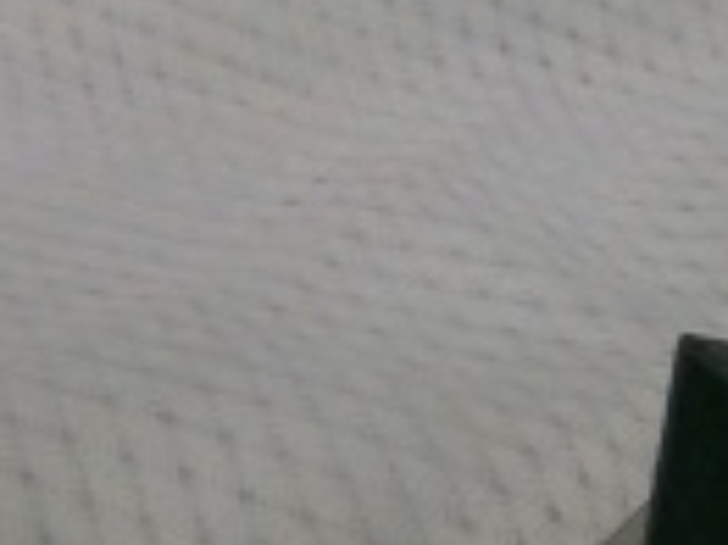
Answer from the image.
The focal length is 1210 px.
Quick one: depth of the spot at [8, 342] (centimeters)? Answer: 16.0 cm
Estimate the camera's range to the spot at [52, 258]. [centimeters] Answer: 17.0 cm
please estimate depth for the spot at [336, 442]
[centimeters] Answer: 15.7 cm
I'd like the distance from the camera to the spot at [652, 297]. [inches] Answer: 7.1 in
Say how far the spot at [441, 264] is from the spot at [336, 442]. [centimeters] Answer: 3.4 cm
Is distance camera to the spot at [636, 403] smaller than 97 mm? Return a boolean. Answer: False
